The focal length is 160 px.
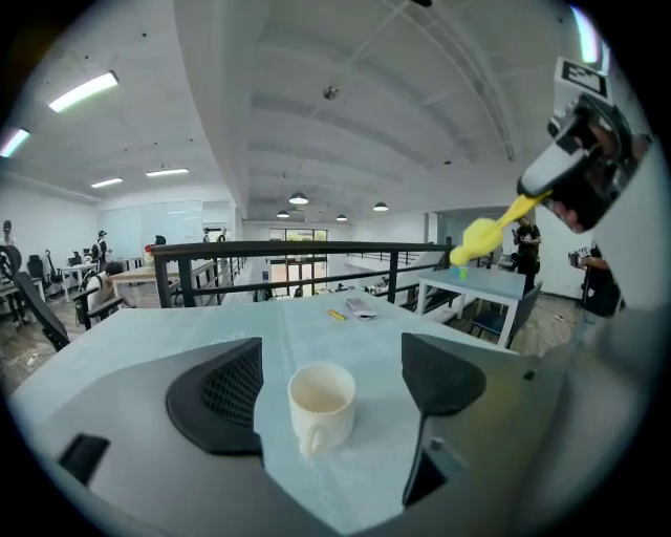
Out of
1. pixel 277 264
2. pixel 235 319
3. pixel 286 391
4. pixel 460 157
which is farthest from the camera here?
pixel 277 264

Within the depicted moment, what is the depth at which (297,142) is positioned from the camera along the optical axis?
10.551 ft

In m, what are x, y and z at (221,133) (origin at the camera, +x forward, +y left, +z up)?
(1.122, 1.122, 1.309)

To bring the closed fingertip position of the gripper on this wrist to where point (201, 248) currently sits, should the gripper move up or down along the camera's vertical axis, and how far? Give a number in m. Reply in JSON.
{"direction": "up", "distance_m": 0.121}

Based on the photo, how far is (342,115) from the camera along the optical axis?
246.2 cm

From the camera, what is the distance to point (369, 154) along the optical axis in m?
3.81

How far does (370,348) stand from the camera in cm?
35.5

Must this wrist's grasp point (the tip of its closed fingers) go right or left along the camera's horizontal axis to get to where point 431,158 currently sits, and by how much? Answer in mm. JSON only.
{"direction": "right", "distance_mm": 2854}

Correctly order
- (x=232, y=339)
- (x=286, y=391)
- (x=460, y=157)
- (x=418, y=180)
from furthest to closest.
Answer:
(x=418, y=180) > (x=460, y=157) > (x=232, y=339) > (x=286, y=391)

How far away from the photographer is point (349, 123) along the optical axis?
2.67 m

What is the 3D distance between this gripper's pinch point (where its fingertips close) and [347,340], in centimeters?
32.3

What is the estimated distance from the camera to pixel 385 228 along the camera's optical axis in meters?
6.08

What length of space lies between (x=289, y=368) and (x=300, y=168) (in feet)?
17.34

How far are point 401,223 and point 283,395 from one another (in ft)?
20.36

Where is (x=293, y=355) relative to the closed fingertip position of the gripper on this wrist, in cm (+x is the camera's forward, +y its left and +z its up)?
(21.9, 9.9, -16.1)

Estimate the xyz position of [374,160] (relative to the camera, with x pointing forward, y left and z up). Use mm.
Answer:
(4089, -1247, 2997)

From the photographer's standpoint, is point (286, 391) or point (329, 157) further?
point (329, 157)

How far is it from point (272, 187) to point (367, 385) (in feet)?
21.41

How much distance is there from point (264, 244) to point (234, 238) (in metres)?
4.18

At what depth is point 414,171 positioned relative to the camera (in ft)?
14.71

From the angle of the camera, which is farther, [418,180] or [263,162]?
[418,180]

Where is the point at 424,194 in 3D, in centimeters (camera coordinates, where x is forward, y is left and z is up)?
(458.0, -305.3, 227.0)

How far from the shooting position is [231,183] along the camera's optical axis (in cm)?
232.1

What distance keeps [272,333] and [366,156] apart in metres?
4.88

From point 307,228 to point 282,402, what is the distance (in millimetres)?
6770

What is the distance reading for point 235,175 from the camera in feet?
7.39

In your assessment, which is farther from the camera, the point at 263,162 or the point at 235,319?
the point at 263,162
